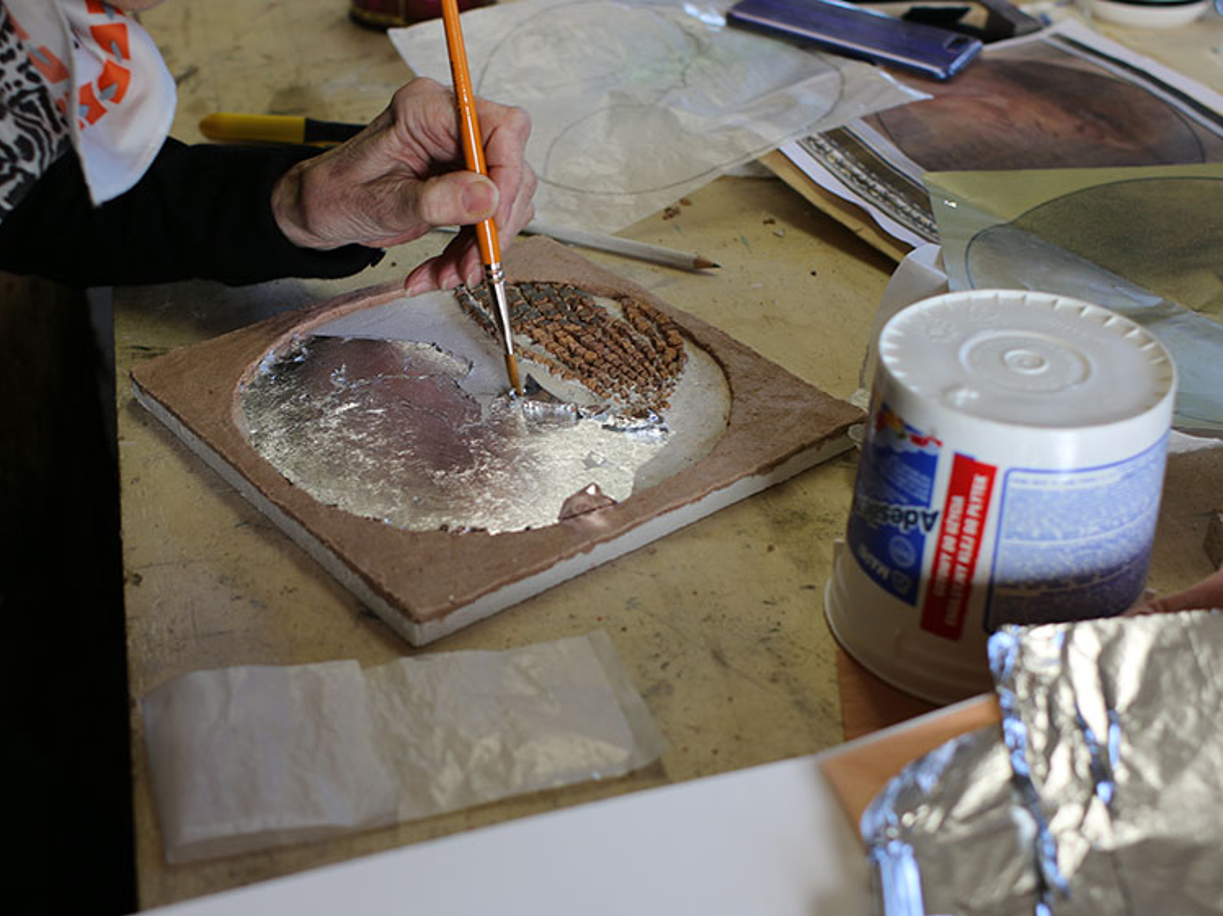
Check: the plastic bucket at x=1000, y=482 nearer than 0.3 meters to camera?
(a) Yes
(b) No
(b) No
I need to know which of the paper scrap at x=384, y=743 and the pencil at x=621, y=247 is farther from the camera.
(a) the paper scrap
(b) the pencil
(b) the pencil
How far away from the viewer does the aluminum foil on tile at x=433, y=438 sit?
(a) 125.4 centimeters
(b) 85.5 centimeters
(b) 85.5 centimeters
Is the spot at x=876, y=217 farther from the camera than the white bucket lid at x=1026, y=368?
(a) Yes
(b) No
(a) Yes
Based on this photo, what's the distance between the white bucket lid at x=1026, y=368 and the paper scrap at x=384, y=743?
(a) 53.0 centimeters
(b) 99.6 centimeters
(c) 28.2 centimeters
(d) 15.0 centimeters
(c) 28.2 centimeters
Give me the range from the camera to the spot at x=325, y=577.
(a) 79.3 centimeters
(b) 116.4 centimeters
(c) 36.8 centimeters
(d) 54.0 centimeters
(a) 79.3 centimeters
